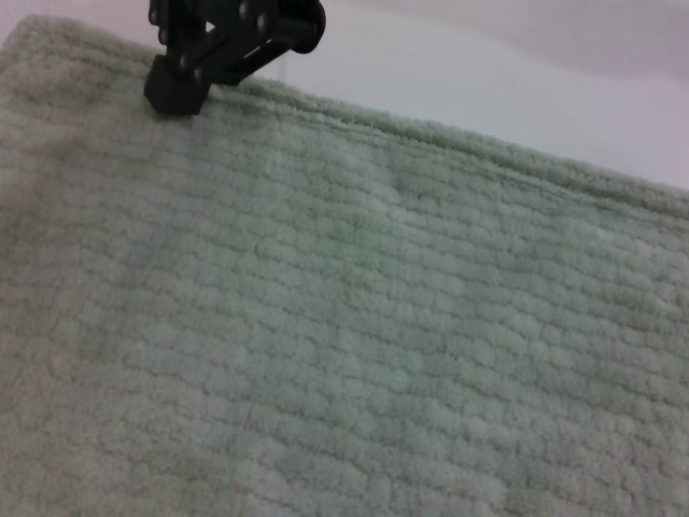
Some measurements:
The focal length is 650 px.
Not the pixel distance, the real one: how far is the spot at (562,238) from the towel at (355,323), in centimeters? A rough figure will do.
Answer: roughly 9 centimeters
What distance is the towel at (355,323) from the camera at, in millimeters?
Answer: roughly 225 millimeters
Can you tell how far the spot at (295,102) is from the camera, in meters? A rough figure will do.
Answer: roughly 0.28 meters
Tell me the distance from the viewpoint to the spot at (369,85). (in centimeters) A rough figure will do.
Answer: roughly 30 centimeters
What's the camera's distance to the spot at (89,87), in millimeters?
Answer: roughly 271 millimeters
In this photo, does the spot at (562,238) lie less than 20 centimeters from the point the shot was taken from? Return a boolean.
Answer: false
